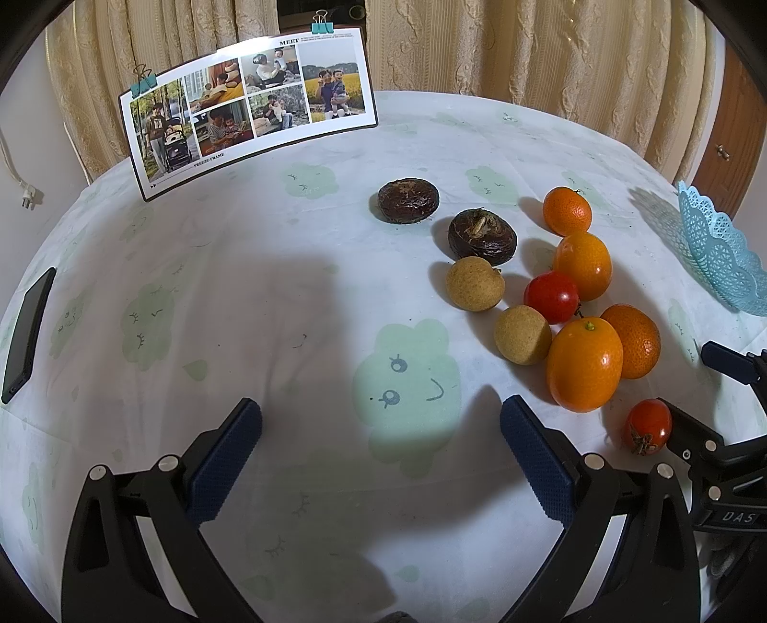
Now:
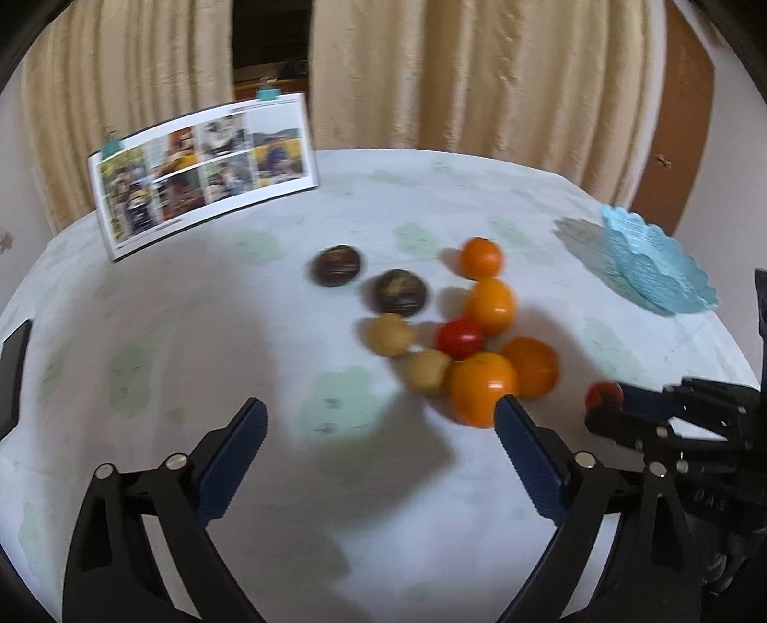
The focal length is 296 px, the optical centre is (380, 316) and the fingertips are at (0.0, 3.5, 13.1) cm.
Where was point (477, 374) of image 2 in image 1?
[585, 341]
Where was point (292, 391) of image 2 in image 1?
[344, 346]
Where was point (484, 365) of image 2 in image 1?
[593, 332]
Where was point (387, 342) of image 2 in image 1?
[470, 292]
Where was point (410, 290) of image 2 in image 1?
[495, 233]
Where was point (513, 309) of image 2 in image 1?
[609, 271]
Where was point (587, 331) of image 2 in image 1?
[671, 312]
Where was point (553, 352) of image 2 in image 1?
[654, 327]
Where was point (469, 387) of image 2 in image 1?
[574, 357]
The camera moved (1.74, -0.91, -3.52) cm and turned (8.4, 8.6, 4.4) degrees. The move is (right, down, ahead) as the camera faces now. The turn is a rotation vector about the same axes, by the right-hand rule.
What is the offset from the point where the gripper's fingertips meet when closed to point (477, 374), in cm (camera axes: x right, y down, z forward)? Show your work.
Match in image 1: (585, 341)
Lens distortion: too large to triangulate
Depth ≈ 13.3 cm
Right of the camera ≈ 4.6 cm
Down from the camera ≈ 2.7 cm
Offset = (right, down, depth) - fingertips = (4.6, 2.7, 13.3) - (0.0, 3.5, 13.1) = (4.6, -0.8, 0.2) cm
Between the fingers? maybe
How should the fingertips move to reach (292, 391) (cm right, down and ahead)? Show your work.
Match in image 1: (344, 346)
Lens distortion: small
Corrected for the turn = (344, 346) rotated by (-8.4, -8.6, -4.4) degrees = (300, 397)
Disparity in x = 300 - 292 = 8 px, too small to triangulate
Depth ≈ 16.0 cm
Right of the camera ≈ -5.1 cm
Down from the camera ≈ 4.3 cm
Offset = (right, down, depth) - fingertips = (-5.1, 4.3, 16.0) - (0.0, 3.5, 13.1) = (-5.1, 0.8, 2.9) cm
Between the fingers? no
